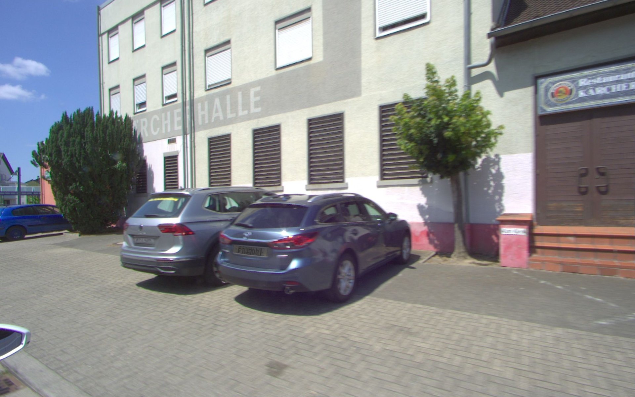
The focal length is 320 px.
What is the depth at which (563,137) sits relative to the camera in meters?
6.90

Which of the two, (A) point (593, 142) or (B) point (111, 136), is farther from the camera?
(B) point (111, 136)

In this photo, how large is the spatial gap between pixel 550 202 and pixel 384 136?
165 inches

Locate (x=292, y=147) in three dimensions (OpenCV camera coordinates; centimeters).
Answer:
(-84, -182, 1071)

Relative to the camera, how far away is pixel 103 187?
1383 centimetres

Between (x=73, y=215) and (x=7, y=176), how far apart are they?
185 feet

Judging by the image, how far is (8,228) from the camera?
13283mm

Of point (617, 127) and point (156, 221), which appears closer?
point (156, 221)

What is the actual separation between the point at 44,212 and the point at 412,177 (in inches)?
622

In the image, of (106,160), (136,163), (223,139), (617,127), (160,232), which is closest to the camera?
(160,232)

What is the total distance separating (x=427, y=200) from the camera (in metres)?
8.40

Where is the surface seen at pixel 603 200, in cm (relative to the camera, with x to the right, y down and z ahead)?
(576, -8, 655)

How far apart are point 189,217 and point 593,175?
7.85 m

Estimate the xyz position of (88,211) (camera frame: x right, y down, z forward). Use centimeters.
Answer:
(-967, 29, 1369)

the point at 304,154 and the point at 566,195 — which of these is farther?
the point at 304,154

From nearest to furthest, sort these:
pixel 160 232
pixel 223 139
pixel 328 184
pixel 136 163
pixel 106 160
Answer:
1. pixel 160 232
2. pixel 328 184
3. pixel 223 139
4. pixel 106 160
5. pixel 136 163

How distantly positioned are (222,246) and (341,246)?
1925 millimetres

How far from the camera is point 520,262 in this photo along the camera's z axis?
233 inches

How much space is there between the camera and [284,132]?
10888 millimetres

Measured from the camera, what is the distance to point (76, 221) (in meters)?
13.8

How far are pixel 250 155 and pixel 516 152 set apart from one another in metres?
8.23

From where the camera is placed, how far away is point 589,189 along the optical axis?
21.9 feet

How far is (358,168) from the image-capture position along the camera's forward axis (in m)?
9.42
